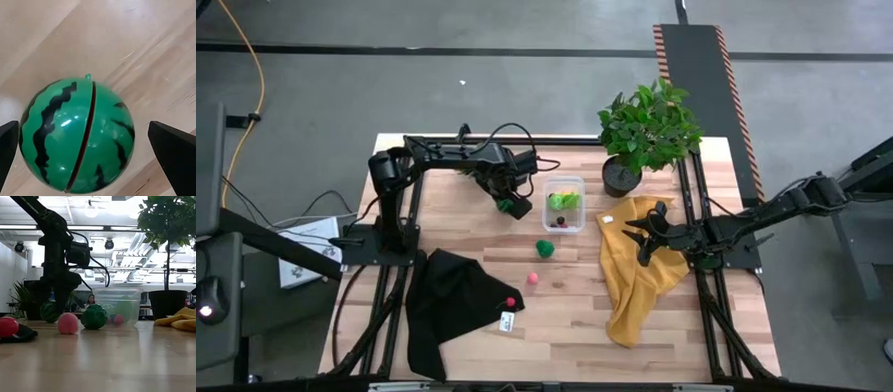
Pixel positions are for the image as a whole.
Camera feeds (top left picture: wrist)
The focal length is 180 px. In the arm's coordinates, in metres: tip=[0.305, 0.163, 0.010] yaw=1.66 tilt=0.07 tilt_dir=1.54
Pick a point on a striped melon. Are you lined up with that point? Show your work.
Striped melon: pixel (77, 135)
Going straight down, the gripper lands at: (88, 130)
Offset right in the image ~ -0.009 m
Offset up in the image ~ 0.011 m (measured in the arm's xy plane; from this camera angle, the point appears below the landing spot)
Image right, in the arm's axes = (cos(yaw), sin(yaw)) = (cos(1.66), sin(1.66)) = (-0.089, 0.996)
Image up, in the arm's axes = (-sin(yaw), cos(yaw)) = (-0.996, -0.089)
Move = offset right * image right + offset up * image up = -0.009 * (-0.089, 0.996) + 0.011 * (-0.996, -0.089) = (-0.010, -0.010) m
New position = tip + move = (0.305, 0.163) + (-0.010, -0.010) = (0.295, 0.153) m
Distance to move = sqrt((-0.010)**2 + (-0.010)**2) = 0.014 m
Lined up (within 0.02 m)? 0.014 < 0.02, so yes
